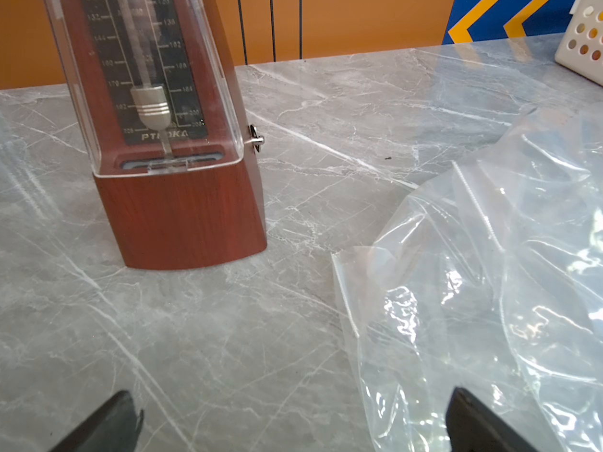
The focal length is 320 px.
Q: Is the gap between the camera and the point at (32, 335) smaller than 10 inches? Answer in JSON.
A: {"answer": true}
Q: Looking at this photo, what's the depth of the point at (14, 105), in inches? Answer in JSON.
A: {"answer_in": 13.4}
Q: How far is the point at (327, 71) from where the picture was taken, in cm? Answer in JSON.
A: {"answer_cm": 38.5}
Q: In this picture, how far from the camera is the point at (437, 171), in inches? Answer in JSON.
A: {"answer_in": 10.4}
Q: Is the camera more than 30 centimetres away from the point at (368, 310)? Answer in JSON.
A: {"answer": false}
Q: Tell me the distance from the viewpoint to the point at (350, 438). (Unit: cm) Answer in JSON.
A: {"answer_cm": 14.6}
